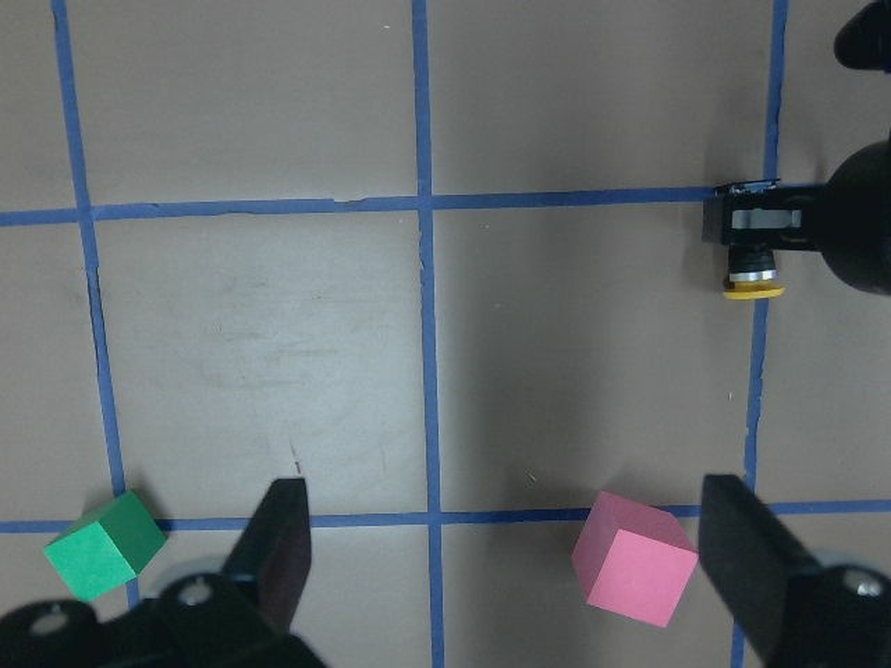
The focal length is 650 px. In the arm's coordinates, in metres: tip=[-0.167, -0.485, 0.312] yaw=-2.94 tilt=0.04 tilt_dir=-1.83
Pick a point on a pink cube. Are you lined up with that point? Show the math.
Pink cube: at (635, 557)
Where the gripper would land: (475, 313)
Offset right in the image ≈ 0.104 m
Offset up in the image ≈ -0.157 m
Image right, in the arm's axes = (cos(yaw), sin(yaw)) = (cos(-2.94), sin(-2.94)) = (-0.980, -0.200)
Image up, in the arm's axes = (-sin(yaw), cos(yaw)) = (0.200, -0.980)
Move = offset right × image right + offset up × image up = 0.104 × (-0.980, -0.200) + (-0.157) × (0.200, -0.980) = (-0.133, 0.133) m
Goal = tip + move = (-0.167, -0.485) + (-0.133, 0.133) = (-0.300, -0.352) m
Distance to move = √((-0.133)² + 0.133²) = 0.188 m
Lined up (within 0.02 m)? 0.188 ≥ 0.02, so no
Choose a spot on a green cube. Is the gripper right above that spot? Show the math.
Green cube: at (106, 549)
Where the gripper would land: (475, 313)
Offset right in the image ≈ -0.254 m
Offset up in the image ≈ -0.152 m
Image right, in the arm's axes = (cos(yaw), sin(yaw)) = (cos(-2.94), sin(-2.94)) = (-0.980, -0.200)
Image up, in the arm's axes = (-sin(yaw), cos(yaw)) = (0.200, -0.980)
Move = offset right × image right + offset up × image up = -0.254 × (-0.980, -0.200) + (-0.152) × (0.200, -0.980) = (0.219, 0.200) m
Goal = tip + move = (-0.167, -0.485) + (0.219, 0.200) = (0.052, -0.285) m
Distance to move = √(0.219² + 0.200²) = 0.297 m
Lined up (within 0.02 m)? 0.297 ≥ 0.02, so no
